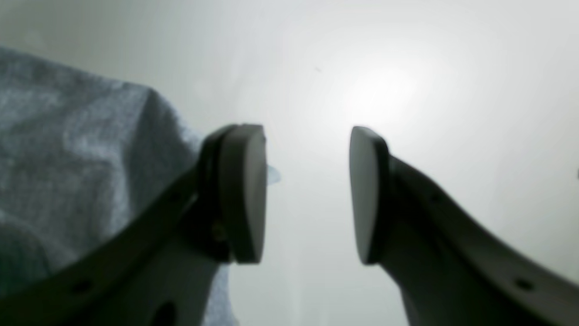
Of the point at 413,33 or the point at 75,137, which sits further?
the point at 413,33

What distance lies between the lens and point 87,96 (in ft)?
0.577

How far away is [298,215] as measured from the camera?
254 mm

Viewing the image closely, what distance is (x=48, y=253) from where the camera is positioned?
0.157 m

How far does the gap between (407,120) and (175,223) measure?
277mm

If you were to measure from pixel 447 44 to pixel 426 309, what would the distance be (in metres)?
0.336

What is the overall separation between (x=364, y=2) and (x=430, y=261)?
0.922 feet

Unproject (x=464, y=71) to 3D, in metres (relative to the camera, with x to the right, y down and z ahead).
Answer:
(0.193, -0.100, 0.344)

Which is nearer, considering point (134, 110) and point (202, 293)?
point (202, 293)

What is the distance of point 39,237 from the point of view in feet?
0.523

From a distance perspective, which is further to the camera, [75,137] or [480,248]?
[75,137]

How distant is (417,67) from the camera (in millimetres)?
316

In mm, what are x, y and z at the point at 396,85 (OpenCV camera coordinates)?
(103, -74, 303)

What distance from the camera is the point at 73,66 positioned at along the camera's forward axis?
0.198 m

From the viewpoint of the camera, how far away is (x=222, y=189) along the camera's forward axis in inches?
3.32

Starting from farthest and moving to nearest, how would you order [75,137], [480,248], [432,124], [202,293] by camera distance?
[432,124] → [75,137] → [202,293] → [480,248]

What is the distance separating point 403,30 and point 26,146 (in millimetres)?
306

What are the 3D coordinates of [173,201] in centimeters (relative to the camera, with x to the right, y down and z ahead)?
(-3.0, 1.0, 8.4)

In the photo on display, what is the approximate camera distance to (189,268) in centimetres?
8.0

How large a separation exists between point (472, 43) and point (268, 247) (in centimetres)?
31.5

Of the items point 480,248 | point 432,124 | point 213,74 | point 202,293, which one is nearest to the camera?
point 480,248

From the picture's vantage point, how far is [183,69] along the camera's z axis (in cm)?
22.4
